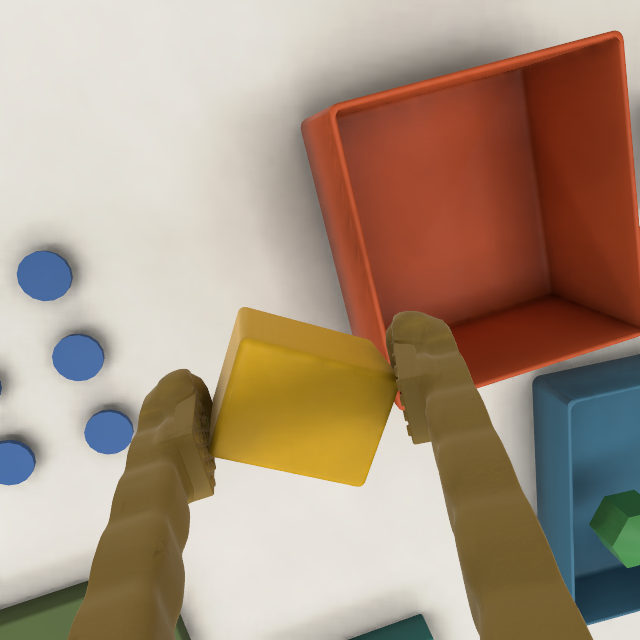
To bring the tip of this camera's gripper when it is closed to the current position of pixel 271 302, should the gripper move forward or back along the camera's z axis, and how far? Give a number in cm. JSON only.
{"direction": "forward", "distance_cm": 18.1}

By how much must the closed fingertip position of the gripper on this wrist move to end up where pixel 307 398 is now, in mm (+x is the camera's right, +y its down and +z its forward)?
(2, 1, -28)

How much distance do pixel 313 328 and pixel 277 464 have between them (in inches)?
1.65

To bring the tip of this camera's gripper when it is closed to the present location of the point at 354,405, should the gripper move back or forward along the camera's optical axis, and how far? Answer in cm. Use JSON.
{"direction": "back", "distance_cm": 2.6}

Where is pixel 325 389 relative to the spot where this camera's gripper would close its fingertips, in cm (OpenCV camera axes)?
(0.7, -0.1, -2.8)

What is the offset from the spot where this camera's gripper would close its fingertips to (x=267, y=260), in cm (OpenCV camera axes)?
(-2.6, -5.5, 17.4)

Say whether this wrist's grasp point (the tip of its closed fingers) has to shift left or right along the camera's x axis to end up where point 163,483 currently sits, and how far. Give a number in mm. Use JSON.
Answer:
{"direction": "left", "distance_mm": 27}

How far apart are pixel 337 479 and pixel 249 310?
5.4cm

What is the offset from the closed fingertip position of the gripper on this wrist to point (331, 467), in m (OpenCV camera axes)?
(0.009, 0.020, -0.022)

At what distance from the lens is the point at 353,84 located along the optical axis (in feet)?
1.08

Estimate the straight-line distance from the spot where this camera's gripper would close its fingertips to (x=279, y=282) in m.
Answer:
0.18

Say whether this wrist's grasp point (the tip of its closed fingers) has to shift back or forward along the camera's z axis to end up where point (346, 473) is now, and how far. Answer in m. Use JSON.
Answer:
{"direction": "back", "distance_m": 0.021}

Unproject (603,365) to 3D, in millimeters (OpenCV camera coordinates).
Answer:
(197, 32, 398)

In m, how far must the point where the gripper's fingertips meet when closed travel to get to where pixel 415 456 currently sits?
0.25

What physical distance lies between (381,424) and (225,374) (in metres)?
0.04

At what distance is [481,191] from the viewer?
1.166ft

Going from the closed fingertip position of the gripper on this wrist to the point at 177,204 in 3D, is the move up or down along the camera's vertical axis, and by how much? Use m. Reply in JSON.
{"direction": "up", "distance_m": 0.085}

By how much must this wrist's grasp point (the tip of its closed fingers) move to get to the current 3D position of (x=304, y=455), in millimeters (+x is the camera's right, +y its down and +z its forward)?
(2, 16, -24)

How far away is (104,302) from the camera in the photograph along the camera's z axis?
0.34 m

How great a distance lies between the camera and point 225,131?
32.3 cm
